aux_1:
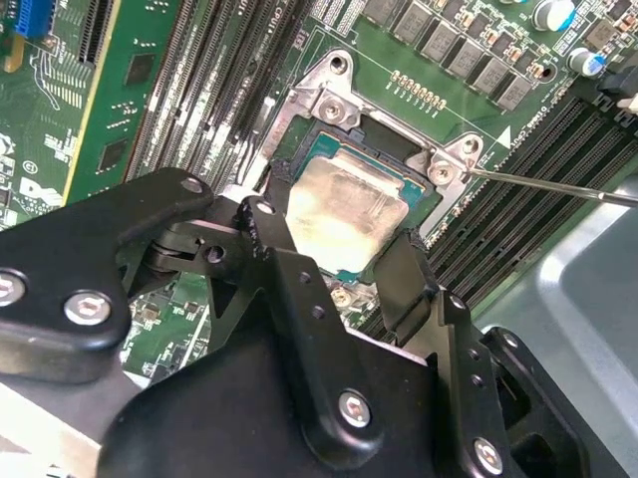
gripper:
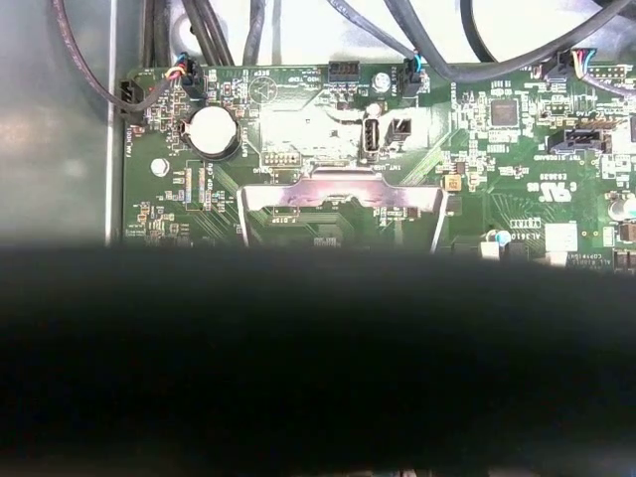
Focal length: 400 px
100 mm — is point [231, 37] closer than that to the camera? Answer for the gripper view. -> no
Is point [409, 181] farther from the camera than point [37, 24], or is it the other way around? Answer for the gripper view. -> point [409, 181]
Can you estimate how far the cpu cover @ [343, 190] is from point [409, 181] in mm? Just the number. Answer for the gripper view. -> 28
